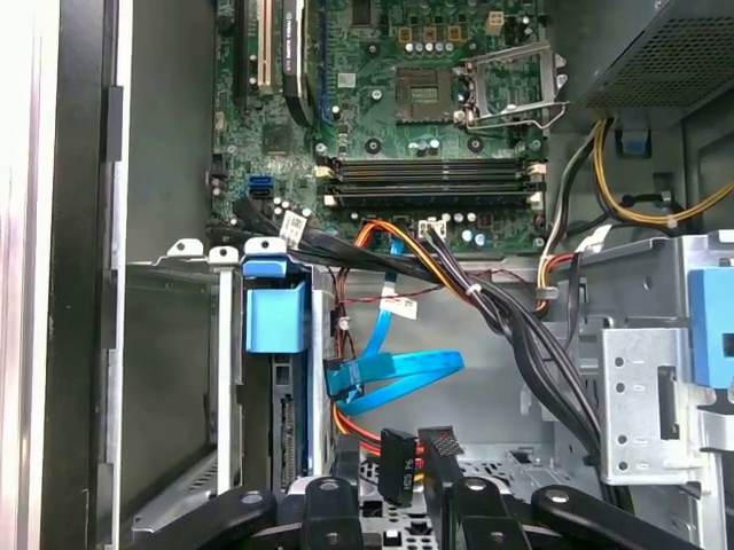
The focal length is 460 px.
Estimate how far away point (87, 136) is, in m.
0.179
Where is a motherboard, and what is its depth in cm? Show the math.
Position in the image: (398, 111)
Endpoints: (215, 116), (543, 130)
Size in the image = √((543 - 215)² + (130 - 116)²) = 328 px
True size ≈ 24.0 cm
Depth = focal length · true size / size in the image = 460 · 24.0 / 328 = 33.7 cm
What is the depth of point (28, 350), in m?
0.353
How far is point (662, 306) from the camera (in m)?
0.194
